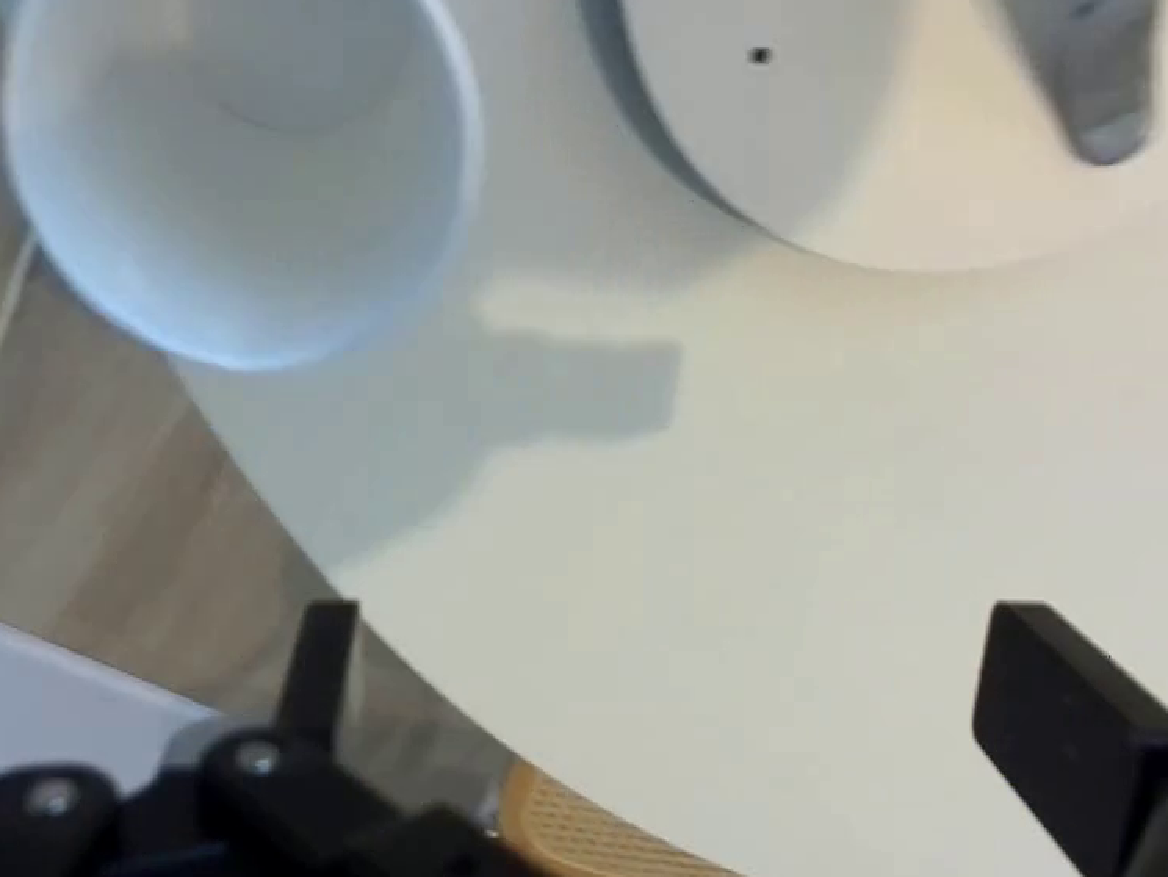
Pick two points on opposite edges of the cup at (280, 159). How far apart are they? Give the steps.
Real span ≈ 8.5 cm
Endpoints: (7, 159), (481, 159)
Span in the image = 481 - 7 = 474 px
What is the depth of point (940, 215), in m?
0.323
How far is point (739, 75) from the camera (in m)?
0.301
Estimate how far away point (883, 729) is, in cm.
47.5
